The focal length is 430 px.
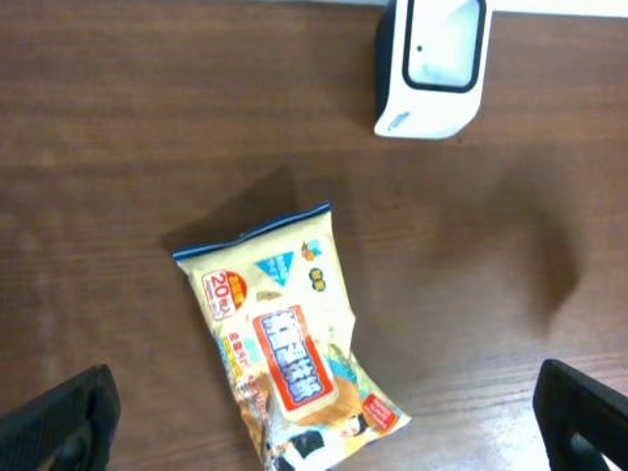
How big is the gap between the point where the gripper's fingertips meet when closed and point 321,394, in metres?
0.271

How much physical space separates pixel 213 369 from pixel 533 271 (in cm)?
34.3

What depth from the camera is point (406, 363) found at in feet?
1.352

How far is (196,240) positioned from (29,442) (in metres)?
0.319

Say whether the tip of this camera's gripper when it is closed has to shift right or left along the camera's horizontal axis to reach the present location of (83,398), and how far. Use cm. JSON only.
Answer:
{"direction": "left", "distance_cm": 4.8}

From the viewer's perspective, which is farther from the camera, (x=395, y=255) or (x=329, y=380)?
(x=395, y=255)

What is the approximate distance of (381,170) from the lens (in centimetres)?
42.4

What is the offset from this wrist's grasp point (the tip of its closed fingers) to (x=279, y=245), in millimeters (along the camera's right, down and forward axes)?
(-32, -26, 266)

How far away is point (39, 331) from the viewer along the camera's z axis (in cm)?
35.1

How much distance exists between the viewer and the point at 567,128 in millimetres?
477

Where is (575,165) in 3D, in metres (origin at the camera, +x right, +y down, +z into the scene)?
(0.300, -0.081, 0.474)

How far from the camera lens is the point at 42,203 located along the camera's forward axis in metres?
0.360

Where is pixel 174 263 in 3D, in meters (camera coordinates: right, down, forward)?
(-0.122, 0.025, 0.376)

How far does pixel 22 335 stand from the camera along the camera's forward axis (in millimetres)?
349

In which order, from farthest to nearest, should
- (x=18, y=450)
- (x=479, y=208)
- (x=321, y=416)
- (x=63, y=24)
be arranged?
1. (x=479, y=208)
2. (x=63, y=24)
3. (x=321, y=416)
4. (x=18, y=450)

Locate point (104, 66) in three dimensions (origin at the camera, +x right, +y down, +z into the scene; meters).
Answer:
(-0.185, -0.149, 0.379)

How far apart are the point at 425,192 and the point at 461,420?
0.762 ft

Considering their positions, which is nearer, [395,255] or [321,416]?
[321,416]

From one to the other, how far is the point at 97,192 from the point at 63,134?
57 millimetres

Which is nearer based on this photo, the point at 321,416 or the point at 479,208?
the point at 321,416

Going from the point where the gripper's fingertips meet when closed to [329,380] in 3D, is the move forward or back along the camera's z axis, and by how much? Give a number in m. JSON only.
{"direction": "forward", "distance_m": 0.258}

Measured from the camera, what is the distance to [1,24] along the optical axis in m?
0.365

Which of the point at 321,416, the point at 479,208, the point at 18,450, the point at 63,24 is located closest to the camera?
the point at 18,450

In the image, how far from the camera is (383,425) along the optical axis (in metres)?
0.348

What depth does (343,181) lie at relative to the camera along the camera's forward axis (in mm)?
415

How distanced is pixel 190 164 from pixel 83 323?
6.38 inches

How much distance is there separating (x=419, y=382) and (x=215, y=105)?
1.080 feet
